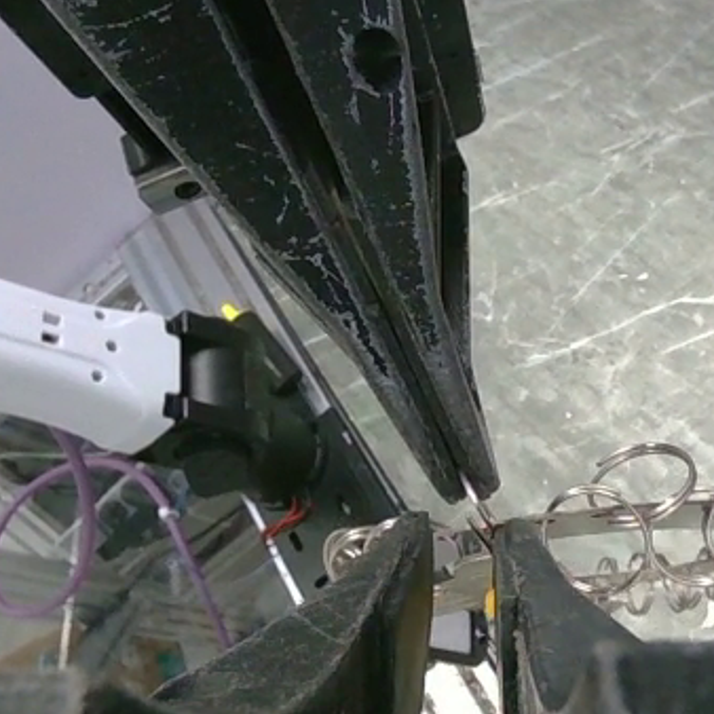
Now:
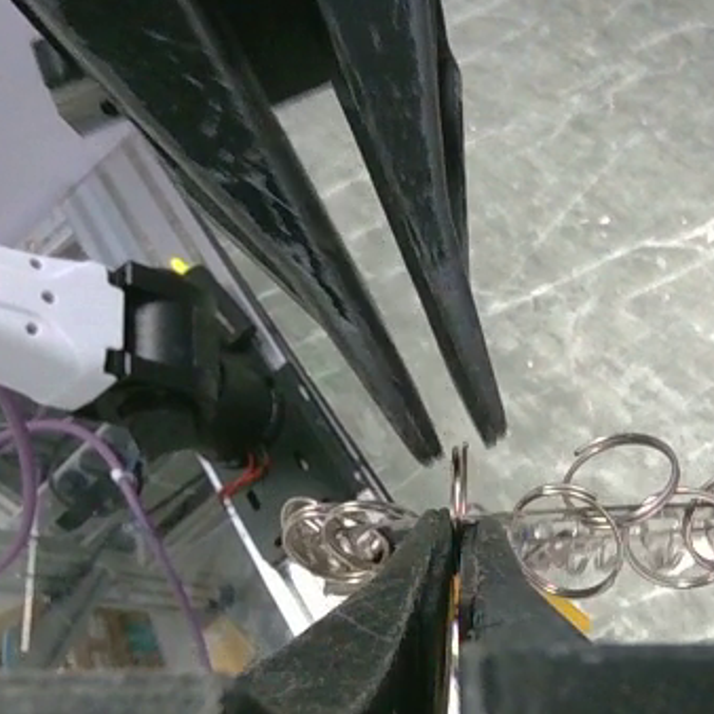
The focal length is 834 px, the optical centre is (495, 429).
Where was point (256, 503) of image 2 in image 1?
[298, 544]
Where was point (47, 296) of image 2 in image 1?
[111, 346]
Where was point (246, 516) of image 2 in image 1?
[288, 556]
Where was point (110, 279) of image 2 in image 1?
[168, 328]
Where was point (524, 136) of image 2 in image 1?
[565, 193]
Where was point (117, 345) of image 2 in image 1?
[175, 390]
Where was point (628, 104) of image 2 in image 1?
[667, 164]
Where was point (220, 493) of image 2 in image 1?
[263, 532]
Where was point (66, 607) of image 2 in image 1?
[104, 635]
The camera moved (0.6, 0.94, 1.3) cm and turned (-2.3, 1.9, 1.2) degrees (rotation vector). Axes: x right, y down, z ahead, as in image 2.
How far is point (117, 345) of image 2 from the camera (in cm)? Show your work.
Same point in image 1: (175, 390)
Lens distortion: small
Without the rotation = (175, 390) rotated by (2.3, -1.9, -1.2) degrees = (141, 363)
Shift in x = 141 - 117 = 24 px
Pixels from centre = 141 - 495 = -354 px
Depth = (focal length * move right - pixels from centre * move ahead) / shift = (834 * 0.6 - (-354) * 1.3) / 24 = (500.4 - (-460.2)) / 24 = 960.6 / 24 = 40.0 cm
